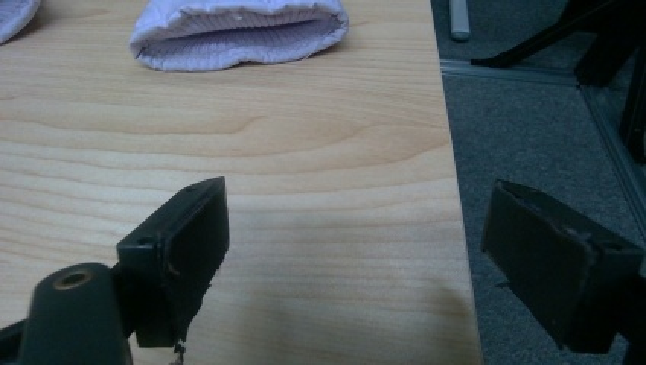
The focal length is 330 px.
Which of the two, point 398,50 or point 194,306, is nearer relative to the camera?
point 194,306

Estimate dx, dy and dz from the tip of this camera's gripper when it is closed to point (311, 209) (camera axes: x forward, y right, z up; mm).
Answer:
(17, -13, -4)

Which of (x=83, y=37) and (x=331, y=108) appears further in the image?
(x=83, y=37)

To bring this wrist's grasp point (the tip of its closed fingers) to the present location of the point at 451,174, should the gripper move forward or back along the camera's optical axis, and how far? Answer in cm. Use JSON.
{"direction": "forward", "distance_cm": 2.7}

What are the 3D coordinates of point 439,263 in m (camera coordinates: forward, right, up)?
(0.116, 0.041, -0.029)

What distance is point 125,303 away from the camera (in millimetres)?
64

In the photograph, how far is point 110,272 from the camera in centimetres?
6.2

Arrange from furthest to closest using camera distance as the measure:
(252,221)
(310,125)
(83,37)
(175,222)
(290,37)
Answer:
(83,37), (290,37), (310,125), (252,221), (175,222)

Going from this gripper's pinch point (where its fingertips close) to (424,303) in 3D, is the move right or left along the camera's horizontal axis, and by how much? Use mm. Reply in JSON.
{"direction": "right", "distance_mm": 24}

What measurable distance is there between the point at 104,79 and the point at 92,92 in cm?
1.1

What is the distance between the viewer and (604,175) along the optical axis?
89.9 cm

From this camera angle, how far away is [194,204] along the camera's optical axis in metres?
0.078

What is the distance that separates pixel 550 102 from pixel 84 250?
1296 mm

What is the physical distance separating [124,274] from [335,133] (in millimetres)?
110

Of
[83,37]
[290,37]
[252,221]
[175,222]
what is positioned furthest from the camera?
[83,37]

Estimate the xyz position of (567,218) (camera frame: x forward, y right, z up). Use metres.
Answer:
(0.070, 0.052, -0.008)

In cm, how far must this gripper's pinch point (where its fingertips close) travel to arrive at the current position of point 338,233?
1.6

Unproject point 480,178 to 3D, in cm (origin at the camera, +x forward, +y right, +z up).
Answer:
(89.6, 42.9, 0.9)

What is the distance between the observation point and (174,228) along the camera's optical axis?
2.68 inches

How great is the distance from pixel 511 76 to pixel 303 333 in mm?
1308

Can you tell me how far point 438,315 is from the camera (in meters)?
0.105

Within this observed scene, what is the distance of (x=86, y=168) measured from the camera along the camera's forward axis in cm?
14.6

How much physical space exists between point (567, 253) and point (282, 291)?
0.079 metres

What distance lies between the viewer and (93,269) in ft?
0.204

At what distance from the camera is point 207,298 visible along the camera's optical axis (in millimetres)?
108

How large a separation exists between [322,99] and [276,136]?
0.110 feet

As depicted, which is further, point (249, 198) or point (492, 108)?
point (492, 108)
